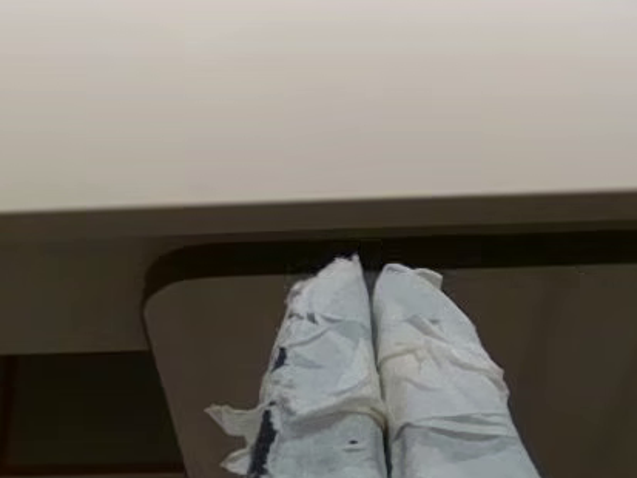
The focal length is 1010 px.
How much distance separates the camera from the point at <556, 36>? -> 0.393 m
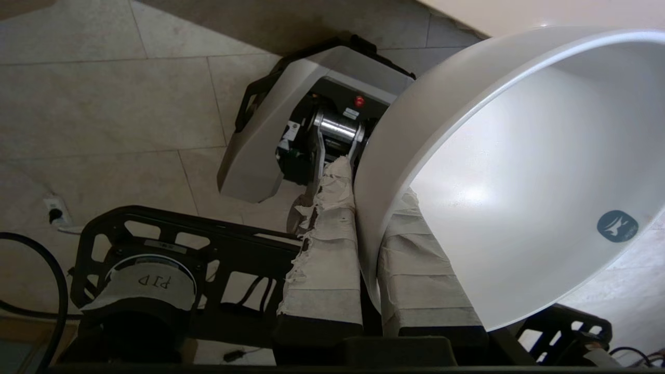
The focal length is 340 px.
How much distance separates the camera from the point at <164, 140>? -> 1.224 m
